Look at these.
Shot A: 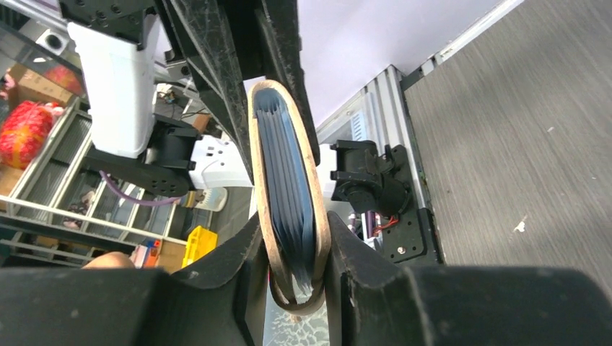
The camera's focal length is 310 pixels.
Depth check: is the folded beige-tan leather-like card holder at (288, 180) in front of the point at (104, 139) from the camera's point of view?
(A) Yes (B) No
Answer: (A)
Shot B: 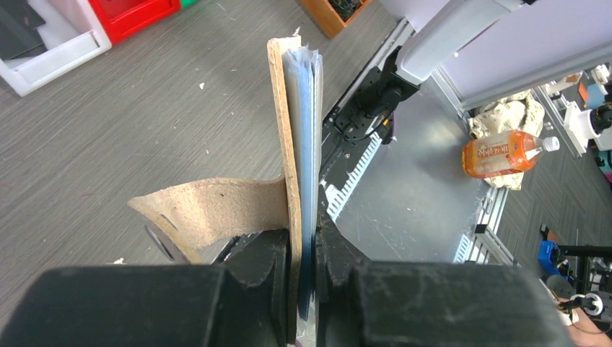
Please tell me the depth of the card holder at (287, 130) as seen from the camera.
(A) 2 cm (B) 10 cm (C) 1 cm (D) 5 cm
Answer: (B)
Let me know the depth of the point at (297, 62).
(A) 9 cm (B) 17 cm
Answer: (A)
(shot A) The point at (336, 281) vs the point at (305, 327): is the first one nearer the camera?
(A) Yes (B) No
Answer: (A)
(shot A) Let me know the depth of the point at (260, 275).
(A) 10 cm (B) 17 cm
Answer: (A)
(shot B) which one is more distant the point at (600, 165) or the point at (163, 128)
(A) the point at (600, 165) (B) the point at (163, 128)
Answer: (A)
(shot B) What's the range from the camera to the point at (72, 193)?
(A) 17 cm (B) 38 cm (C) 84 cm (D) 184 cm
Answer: (B)
